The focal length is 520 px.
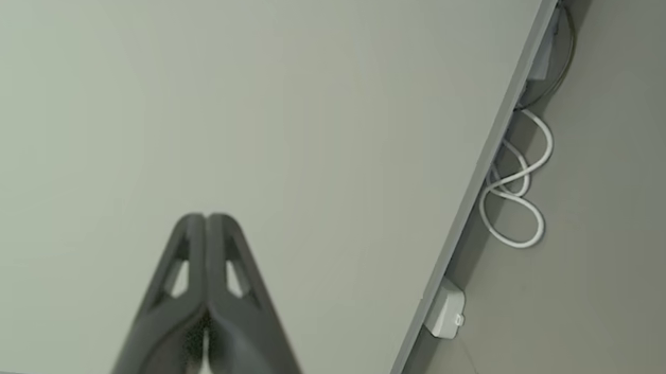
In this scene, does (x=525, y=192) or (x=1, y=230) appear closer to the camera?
(x=1, y=230)

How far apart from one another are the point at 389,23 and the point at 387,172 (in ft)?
0.711

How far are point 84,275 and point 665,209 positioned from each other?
779 mm

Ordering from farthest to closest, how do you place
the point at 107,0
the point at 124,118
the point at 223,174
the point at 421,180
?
the point at 421,180, the point at 223,174, the point at 124,118, the point at 107,0

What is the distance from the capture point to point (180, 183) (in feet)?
2.458

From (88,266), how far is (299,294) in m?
0.358

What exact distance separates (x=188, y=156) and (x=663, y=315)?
59.0cm

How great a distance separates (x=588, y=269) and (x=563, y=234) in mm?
63

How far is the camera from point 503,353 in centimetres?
85.7

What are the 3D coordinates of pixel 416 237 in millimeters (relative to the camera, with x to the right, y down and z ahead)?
(128, 82, 884)

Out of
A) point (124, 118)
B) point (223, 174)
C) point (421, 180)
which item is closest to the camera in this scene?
point (124, 118)

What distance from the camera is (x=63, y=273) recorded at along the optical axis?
0.778m

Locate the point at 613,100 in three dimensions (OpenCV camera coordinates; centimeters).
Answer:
(33.6, -10.6, 72.2)

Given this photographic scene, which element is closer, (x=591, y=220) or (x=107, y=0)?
(x=107, y=0)

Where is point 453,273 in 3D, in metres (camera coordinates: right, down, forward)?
(0.212, 0.160, 1.014)

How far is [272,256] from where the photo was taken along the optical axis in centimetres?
84.0

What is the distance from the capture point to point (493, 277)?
905 millimetres

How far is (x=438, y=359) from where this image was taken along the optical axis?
1030 mm

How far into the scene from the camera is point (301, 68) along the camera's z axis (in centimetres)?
71.0

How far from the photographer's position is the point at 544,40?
0.814 meters

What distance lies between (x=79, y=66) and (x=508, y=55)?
0.576 metres

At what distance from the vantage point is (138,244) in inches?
30.76

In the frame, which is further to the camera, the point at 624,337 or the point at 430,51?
the point at 430,51
